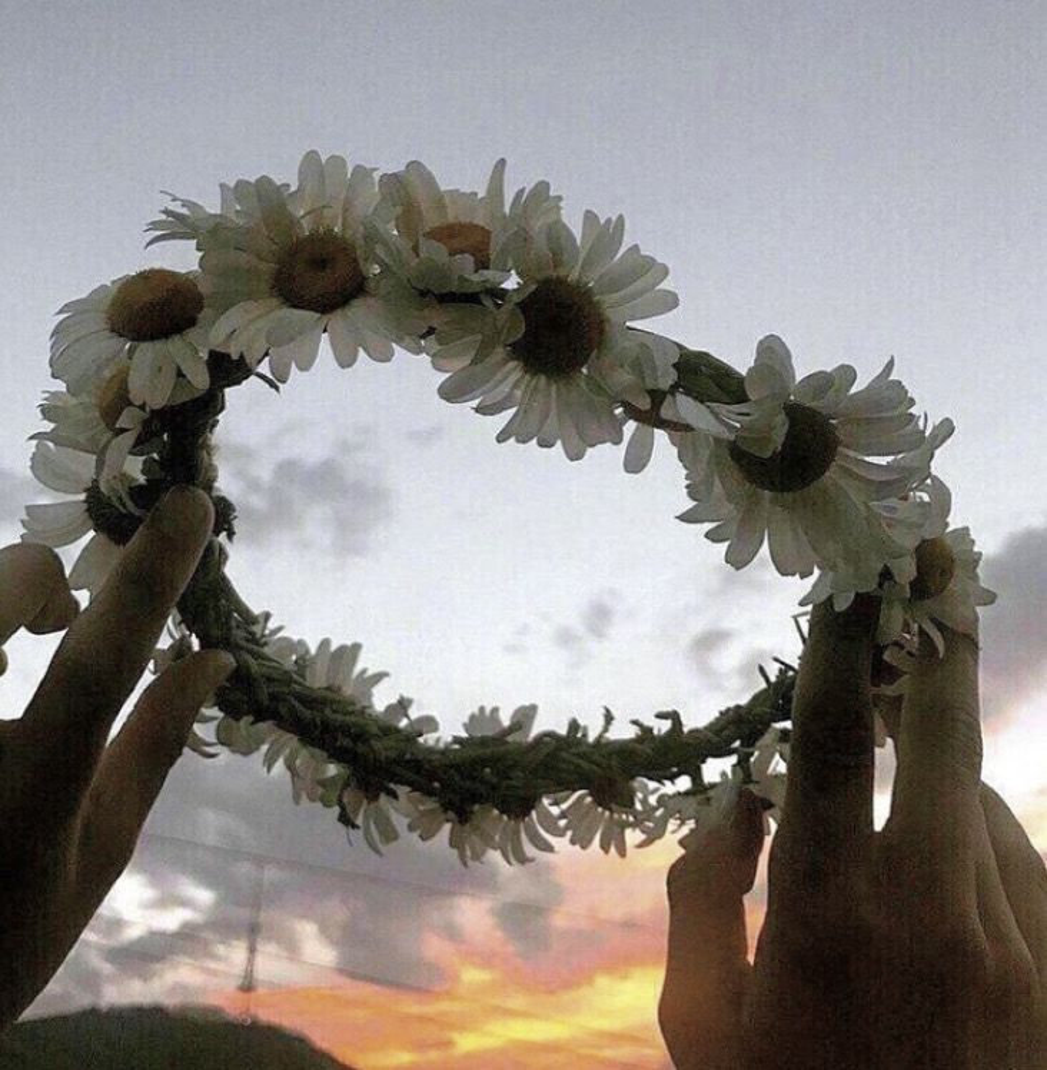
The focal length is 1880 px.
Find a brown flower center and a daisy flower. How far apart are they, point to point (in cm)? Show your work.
Brown flower center: pixel (793, 454), depth ≈ 37.1 cm
Daisy flower: pixel (803, 464), depth ≈ 37.3 cm
Difference in the image plane ≈ 0.3 cm
Depth difference = 37.3 − 37.1 = 0.2 cm
Total distance = √(difference in the image plane² + depth difference²) = √(0.3² + 0.2²) = 0.4 cm
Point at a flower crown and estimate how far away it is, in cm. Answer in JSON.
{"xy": [552, 388], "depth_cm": 37.8}
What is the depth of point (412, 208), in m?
0.394
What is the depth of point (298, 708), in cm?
50.8
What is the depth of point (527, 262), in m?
0.366
